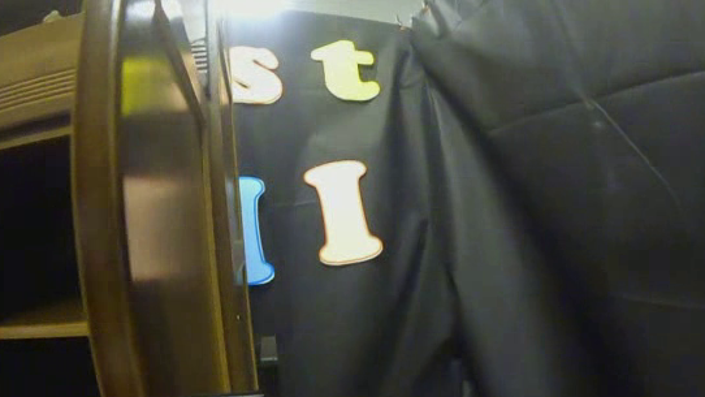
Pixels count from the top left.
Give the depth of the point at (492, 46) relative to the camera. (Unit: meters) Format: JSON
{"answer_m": 0.900}
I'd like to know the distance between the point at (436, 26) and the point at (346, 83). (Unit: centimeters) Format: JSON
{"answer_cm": 35.4}
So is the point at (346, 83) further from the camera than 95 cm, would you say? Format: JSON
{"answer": true}
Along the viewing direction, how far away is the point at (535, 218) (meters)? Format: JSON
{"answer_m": 0.805}
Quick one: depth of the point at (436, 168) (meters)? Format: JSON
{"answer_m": 1.175}
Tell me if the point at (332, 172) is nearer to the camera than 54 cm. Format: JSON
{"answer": false}
